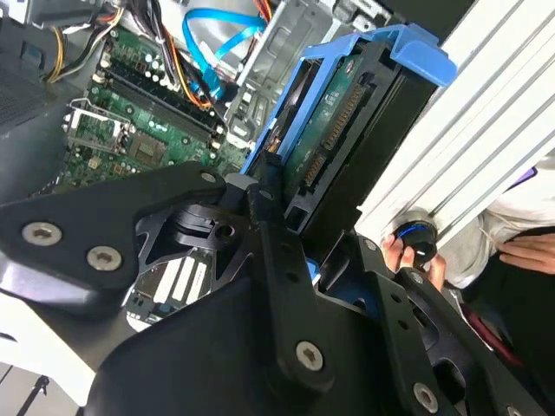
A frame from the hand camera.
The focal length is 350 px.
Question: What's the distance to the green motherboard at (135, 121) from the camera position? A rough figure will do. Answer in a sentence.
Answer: The estimated depth of the green motherboard at (135, 121) from the camera is 17 inches.

